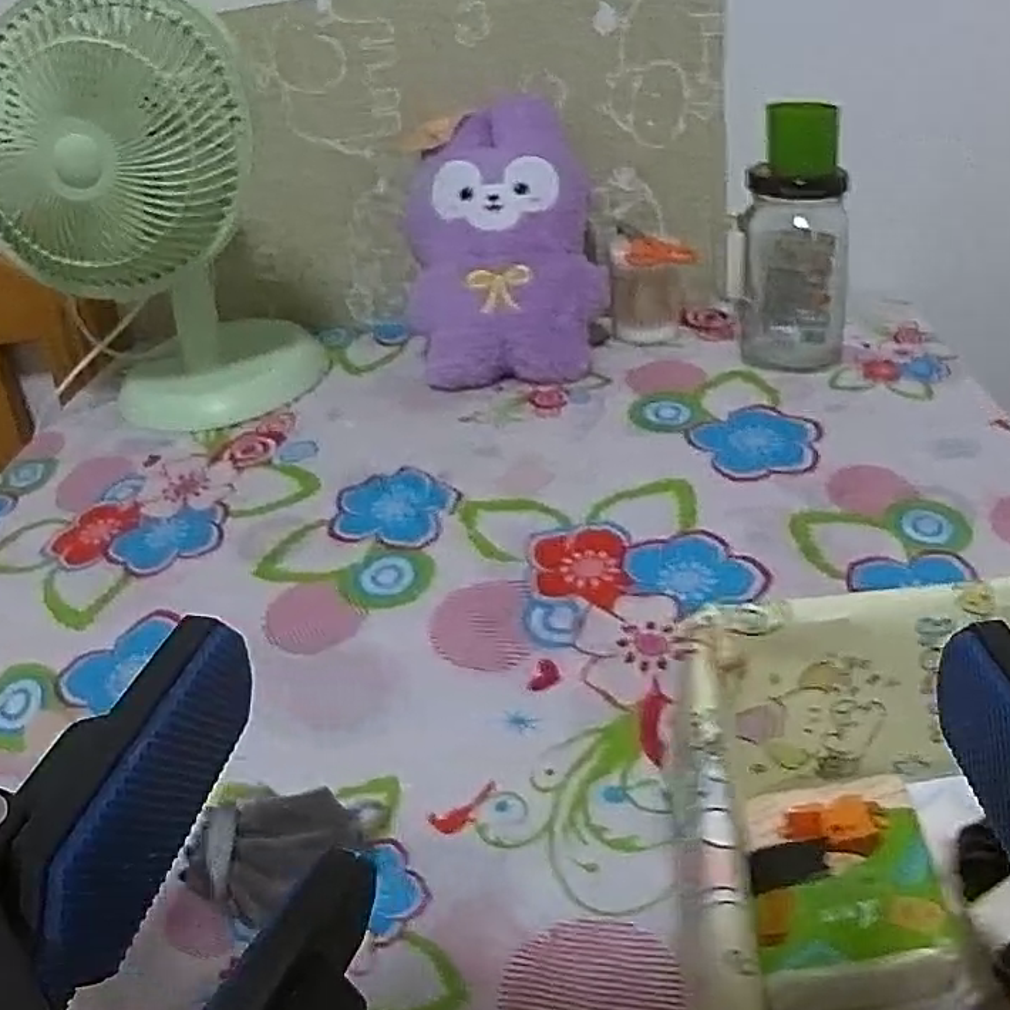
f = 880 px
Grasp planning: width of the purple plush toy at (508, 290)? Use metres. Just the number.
0.128
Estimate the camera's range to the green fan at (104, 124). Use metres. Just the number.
0.451
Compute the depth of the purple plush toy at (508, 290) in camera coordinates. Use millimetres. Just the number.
605
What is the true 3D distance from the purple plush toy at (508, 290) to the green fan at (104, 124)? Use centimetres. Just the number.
29.4
